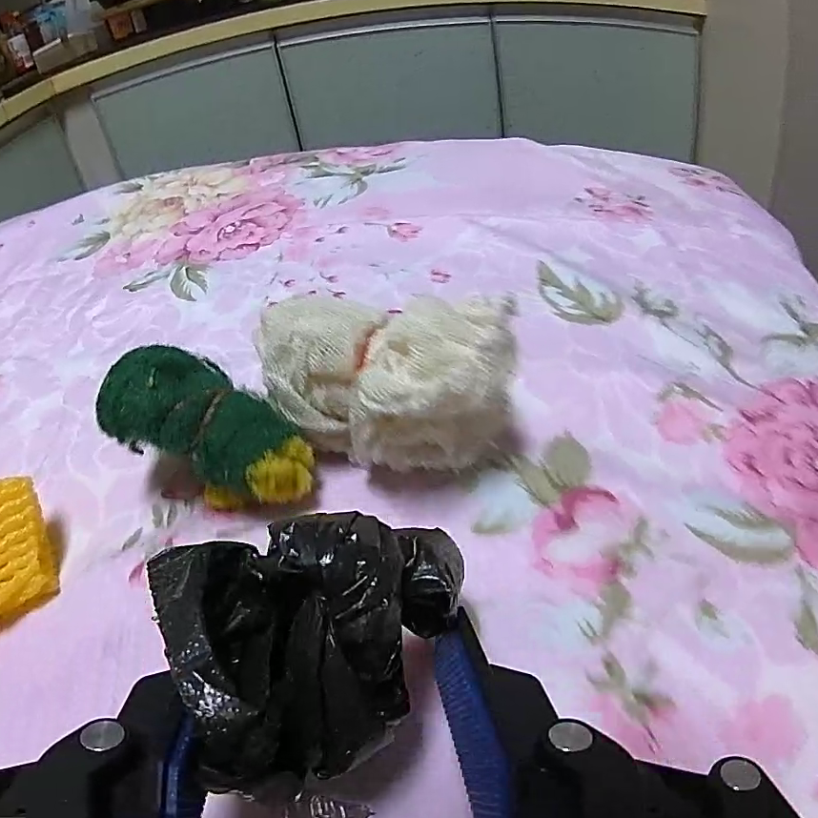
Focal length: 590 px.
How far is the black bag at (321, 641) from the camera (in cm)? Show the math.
Physical size ~ 4.4 cm
Edges: (291, 518), (352, 767)
Size in the image = sqrt((352 - 291)**2 + (767 - 518)**2) = 256 px
Depth = focal length * physical size / size in the image = 590 * 4.4 / 256 = 10.1 cm
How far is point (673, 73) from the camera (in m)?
0.703
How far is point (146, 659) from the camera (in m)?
0.149
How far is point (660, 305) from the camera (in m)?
0.199
